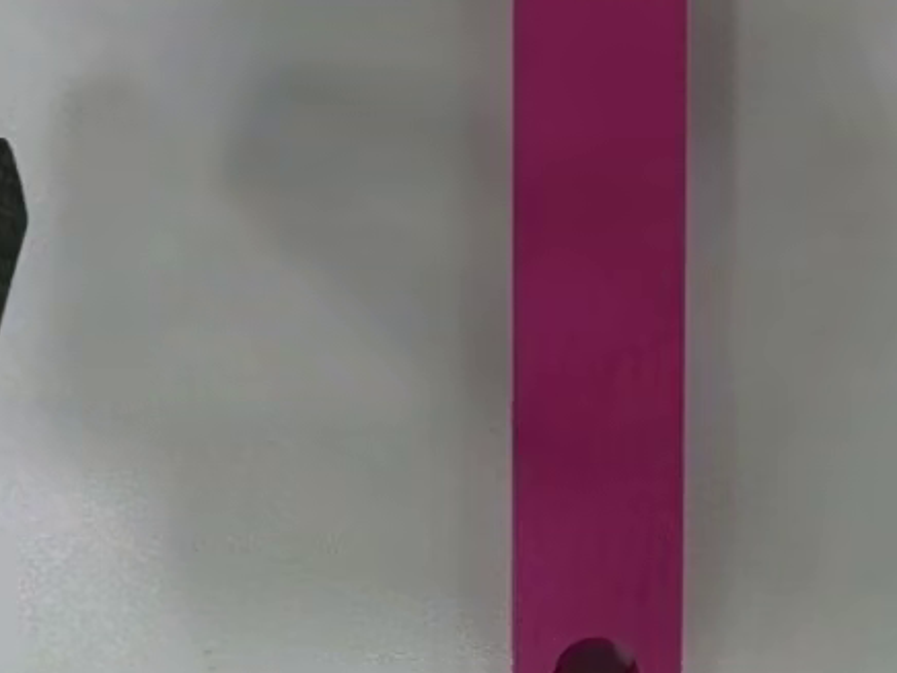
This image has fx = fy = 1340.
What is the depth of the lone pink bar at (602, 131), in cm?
13.6
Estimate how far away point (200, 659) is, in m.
0.150
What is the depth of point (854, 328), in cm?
14.3
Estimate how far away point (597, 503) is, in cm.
13.9
